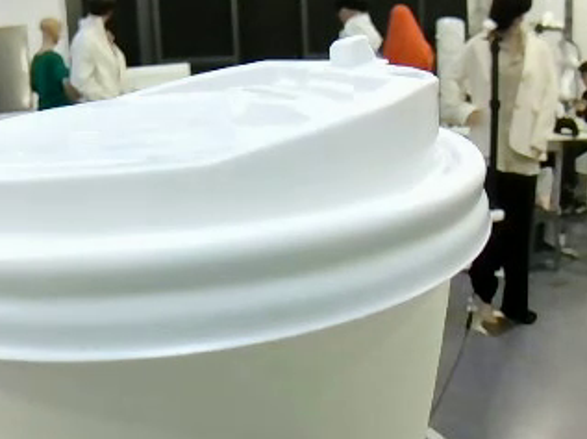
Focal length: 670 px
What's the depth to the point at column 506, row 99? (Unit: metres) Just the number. 2.91
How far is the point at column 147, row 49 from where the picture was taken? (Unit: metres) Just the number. 6.15
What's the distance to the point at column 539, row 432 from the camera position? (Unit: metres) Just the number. 2.47
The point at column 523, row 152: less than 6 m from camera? Yes
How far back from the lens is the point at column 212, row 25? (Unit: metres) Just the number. 6.32
